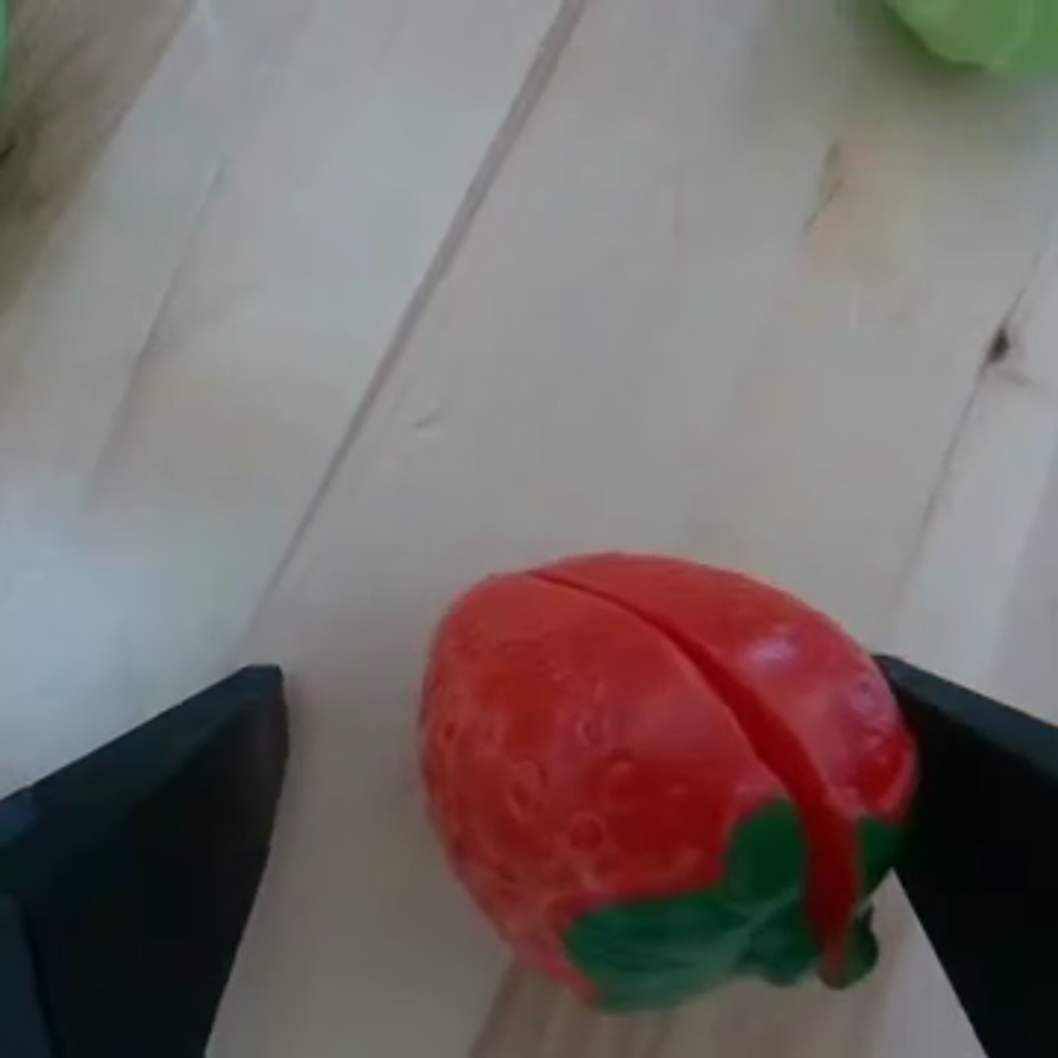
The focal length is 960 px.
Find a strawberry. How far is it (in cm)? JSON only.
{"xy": [665, 771], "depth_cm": 7.8}
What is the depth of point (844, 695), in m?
0.08
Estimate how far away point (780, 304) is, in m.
0.13
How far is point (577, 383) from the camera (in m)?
0.13
